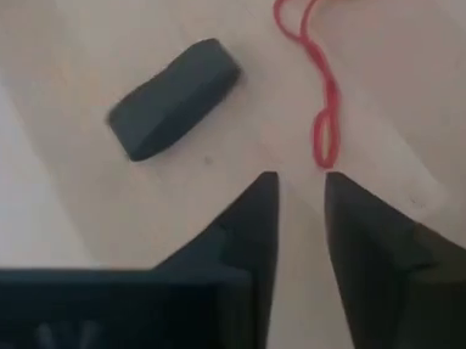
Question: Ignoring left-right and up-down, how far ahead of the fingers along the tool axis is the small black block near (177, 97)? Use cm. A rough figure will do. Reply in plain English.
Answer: Around 6 centimetres to go.

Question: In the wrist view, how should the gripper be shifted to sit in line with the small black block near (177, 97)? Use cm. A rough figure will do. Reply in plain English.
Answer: Slide 5 centimetres to the left and 1 centimetre up.

